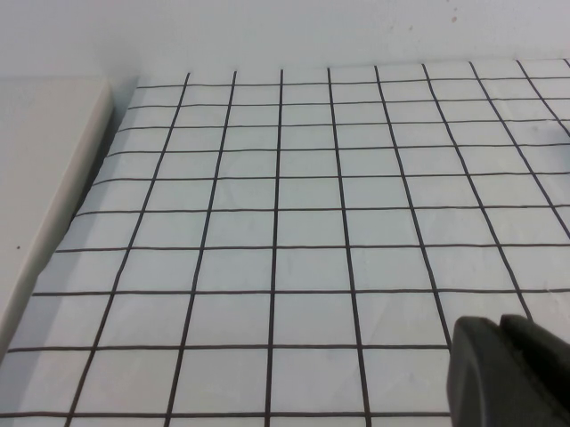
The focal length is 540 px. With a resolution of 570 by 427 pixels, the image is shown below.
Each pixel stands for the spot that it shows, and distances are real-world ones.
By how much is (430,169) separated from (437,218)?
0.194 ft

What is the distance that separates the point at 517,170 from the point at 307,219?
0.173m

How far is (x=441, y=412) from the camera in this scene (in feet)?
0.882

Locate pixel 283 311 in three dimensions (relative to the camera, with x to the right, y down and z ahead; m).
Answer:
(0.001, 0.051, 0.319)

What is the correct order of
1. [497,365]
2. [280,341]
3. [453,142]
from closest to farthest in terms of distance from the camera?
[497,365] → [280,341] → [453,142]

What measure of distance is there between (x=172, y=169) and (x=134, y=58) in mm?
181

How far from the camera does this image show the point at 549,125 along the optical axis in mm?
470

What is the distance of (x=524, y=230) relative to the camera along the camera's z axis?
14.50 inches

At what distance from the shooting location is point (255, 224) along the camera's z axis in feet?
1.248

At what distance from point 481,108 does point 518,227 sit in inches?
6.57

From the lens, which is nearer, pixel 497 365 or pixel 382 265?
pixel 497 365

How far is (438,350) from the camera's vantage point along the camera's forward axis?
29.7 centimetres

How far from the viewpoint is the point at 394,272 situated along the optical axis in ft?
1.119

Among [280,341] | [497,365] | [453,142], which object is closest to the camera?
[497,365]

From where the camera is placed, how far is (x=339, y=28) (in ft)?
1.755

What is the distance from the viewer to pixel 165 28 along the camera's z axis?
53.2 centimetres

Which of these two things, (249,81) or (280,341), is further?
(249,81)

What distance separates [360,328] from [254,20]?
1.139 ft

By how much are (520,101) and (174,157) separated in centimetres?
31.9

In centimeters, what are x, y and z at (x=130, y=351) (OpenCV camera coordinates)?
(-8.3, 7.0, 30.0)

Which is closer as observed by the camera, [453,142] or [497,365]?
[497,365]

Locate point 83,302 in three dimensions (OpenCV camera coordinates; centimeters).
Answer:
(-12.0, 4.6, 32.9)

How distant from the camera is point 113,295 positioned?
1.091 ft
